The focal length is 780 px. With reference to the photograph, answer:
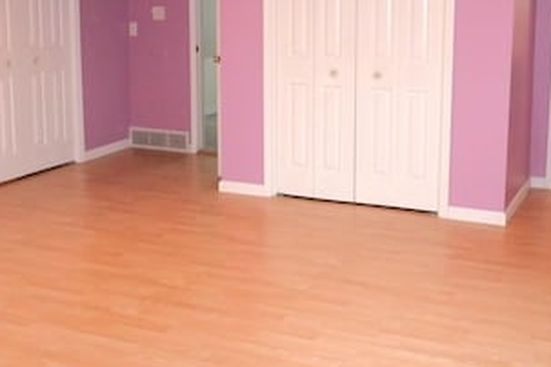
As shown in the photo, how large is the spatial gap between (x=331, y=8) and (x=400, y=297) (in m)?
2.18

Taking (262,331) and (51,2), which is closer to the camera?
(262,331)

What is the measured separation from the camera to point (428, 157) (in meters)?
5.10

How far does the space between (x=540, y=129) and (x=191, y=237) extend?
9.17ft

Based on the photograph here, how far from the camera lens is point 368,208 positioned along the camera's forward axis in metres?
5.35

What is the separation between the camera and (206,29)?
724 centimetres

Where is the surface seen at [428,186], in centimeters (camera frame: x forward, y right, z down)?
(515, 101, 1)

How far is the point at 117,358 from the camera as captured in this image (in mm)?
3279

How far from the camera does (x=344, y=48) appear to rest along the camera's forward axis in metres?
5.19

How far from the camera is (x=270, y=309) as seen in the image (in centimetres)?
374

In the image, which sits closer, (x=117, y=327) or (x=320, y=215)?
(x=117, y=327)

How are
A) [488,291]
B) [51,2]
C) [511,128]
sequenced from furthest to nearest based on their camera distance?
[51,2] > [511,128] > [488,291]

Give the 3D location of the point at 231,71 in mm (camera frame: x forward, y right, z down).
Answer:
(5620, -317, -816)

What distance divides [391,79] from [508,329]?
210cm

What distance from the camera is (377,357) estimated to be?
10.7 feet

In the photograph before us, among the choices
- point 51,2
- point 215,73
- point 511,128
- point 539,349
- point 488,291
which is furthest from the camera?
point 215,73

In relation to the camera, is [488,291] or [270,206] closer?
[488,291]

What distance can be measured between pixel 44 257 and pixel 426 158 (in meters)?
2.45

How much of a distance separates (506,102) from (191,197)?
91.7 inches

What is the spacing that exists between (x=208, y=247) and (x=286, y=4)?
1811 mm

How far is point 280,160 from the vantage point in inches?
221

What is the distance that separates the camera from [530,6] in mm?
5218

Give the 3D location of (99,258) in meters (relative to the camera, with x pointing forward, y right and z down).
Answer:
(4.45, -0.99, 0.42)
